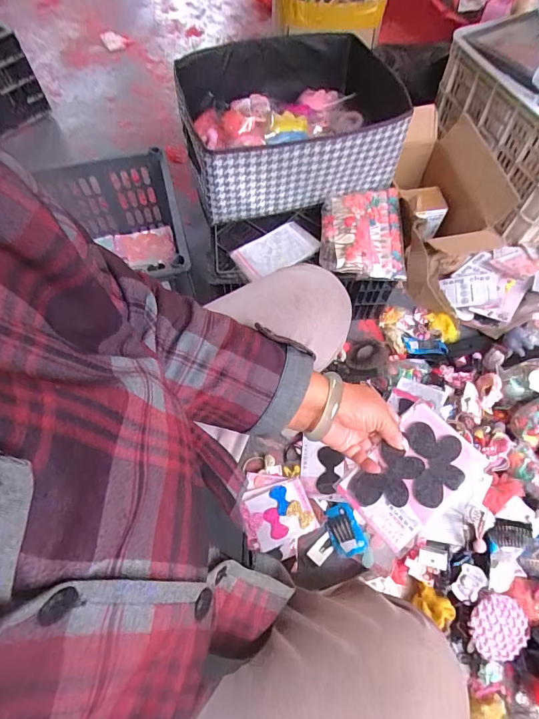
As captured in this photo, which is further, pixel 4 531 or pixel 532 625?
pixel 532 625

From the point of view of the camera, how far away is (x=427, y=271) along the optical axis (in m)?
0.829

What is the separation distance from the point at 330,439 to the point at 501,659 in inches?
22.64

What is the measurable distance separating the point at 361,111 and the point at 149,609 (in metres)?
1.013

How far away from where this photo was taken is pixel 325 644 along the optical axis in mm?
320

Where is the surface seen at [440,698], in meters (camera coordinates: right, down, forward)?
(0.121, 0.241, 0.291)

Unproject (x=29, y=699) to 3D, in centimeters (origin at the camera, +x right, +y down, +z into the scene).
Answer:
(-9.4, 13.3, 16.0)

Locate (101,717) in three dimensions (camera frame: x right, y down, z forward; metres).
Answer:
(-0.078, 0.165, 0.190)

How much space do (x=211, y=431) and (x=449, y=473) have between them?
0.262 m

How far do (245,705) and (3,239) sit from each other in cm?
34.9

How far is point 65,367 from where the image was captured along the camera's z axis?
8.54 inches

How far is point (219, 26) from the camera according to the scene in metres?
1.858

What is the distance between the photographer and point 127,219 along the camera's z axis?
102.6 centimetres

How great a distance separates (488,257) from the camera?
3.343 ft

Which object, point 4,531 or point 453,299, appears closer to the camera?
point 4,531

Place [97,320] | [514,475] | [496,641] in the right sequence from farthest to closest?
[514,475] → [496,641] → [97,320]

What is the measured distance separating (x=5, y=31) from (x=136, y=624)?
1744mm

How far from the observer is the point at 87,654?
0.183m

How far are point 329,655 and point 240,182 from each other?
74.8 cm

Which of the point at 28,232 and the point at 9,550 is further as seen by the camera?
the point at 28,232

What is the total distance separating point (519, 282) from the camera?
0.960m

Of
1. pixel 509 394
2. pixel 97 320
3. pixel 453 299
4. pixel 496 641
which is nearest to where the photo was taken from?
pixel 97 320

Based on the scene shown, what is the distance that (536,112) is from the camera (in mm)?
892
